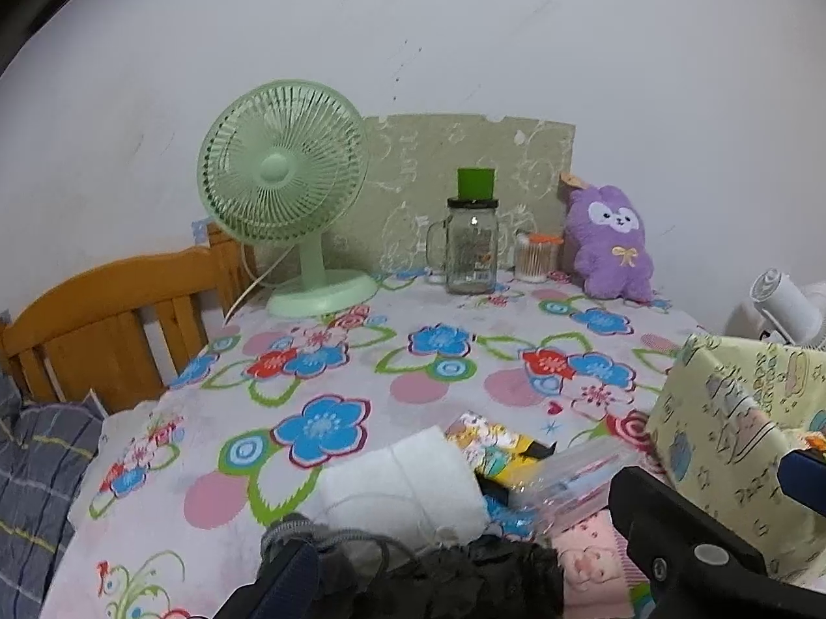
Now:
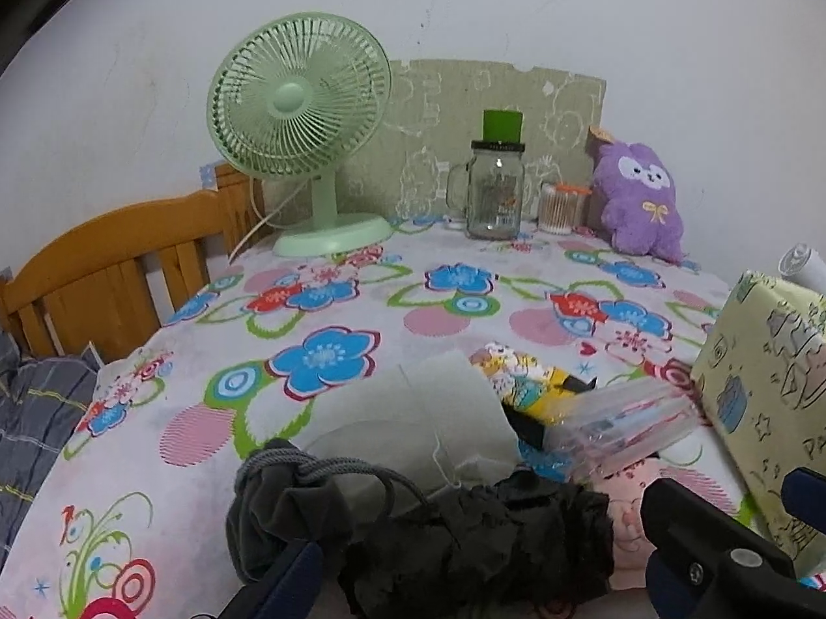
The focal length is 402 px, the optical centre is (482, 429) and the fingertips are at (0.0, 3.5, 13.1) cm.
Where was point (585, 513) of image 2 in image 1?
[538, 565]
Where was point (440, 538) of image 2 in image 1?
[424, 588]
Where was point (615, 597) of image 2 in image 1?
out of view
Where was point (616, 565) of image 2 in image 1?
[567, 605]
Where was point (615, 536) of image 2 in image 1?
[566, 581]
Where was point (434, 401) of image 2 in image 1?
[417, 476]
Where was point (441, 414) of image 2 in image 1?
[423, 487]
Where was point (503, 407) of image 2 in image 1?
[475, 476]
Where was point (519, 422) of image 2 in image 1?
[489, 487]
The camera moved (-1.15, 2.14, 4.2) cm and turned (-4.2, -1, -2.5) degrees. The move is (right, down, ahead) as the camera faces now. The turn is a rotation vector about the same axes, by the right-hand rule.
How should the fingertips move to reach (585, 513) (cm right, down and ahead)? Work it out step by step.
Match in image 1: (538, 565)
Lens distortion: small
With the camera's turn undone = (538, 565) rotated by (4.2, 1, 2.5) degrees = (539, 536)
Parallax in x = 539 - 585 = -46 px
Pixels from centre = 539 - 482 = 57 px
Depth = (focal length × move right - pixels from centre × move ahead) / parallax = (402 × (-1.15) - 57 × 4.2) / (-46) = (-462.3 - 239.4) / (-46) = -701.7 / (-46) = 15.3 cm
Right of the camera ≈ 4.0 cm
Down from the camera ≈ 3.3 cm
Offset = (right, down, depth) - fingertips = (4.0, 3.3, 15.3) - (0.0, 3.5, 13.1) = (4.0, -0.2, 2.2) cm
Would the fingertips close on that exact spot? no
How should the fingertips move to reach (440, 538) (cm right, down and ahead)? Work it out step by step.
Match in image 1: (424, 588)
Lens distortion: too large to triangulate
Depth ≈ 12.8 cm
Right of the camera = (x - centre x) × depth / focal length = (440 - 482) × 12.8 / 402 = -1.3 cm
Down from the camera = (y - centre y) × depth / focal length = (538 - 429) × 12.8 / 402 = 3.5 cm
Offset = (right, down, depth) - fingertips = (-1.3, 3.5, 12.8) - (0.0, 3.5, 13.1) = (-1.3, 0.0, -0.3) cm
Would the fingertips close on that exact spot? yes
